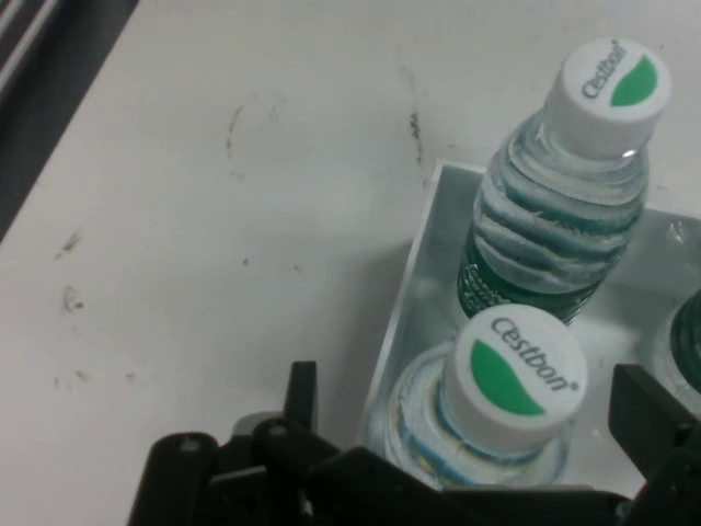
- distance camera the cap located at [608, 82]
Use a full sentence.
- Seen from the camera, the cap located at [608, 82] lies at a depth of 19.3 cm.
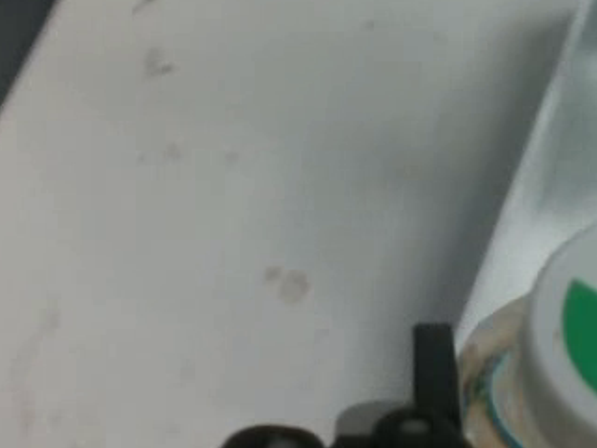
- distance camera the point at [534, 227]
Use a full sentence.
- Seen from the camera, the point at [534, 227] lies at a depth of 45.7 cm.
